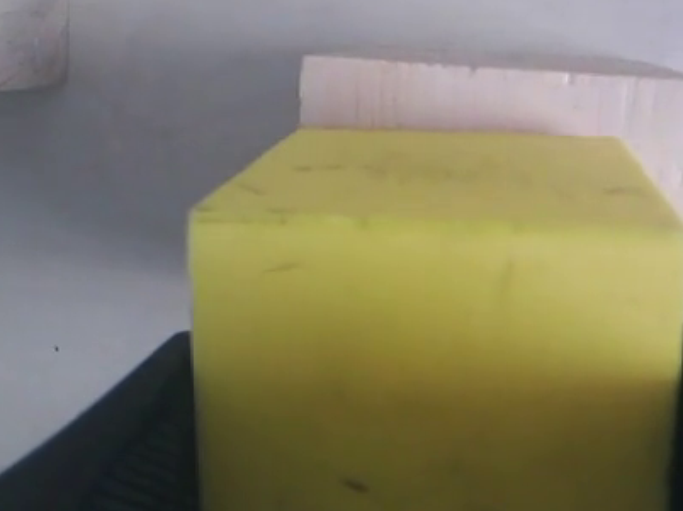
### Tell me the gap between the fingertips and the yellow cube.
3.4 cm

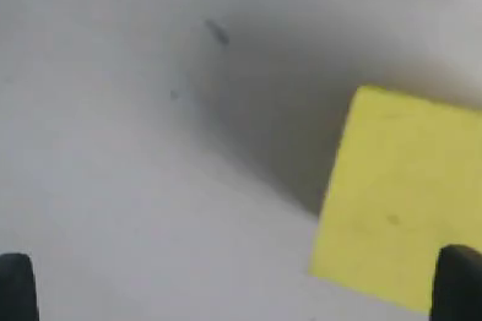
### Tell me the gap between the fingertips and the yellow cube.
8.2 cm

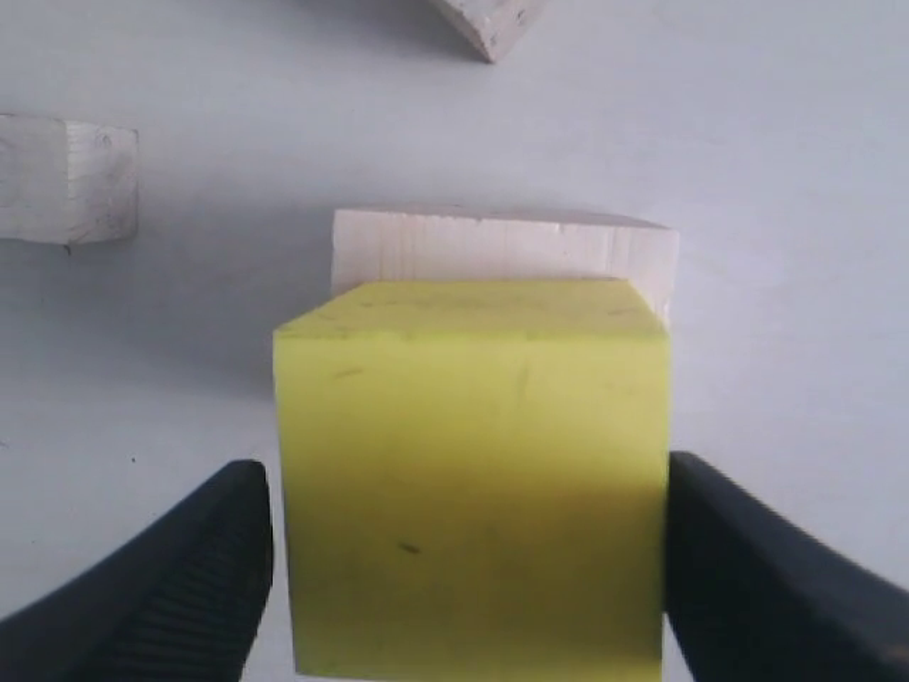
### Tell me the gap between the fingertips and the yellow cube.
2.7 cm

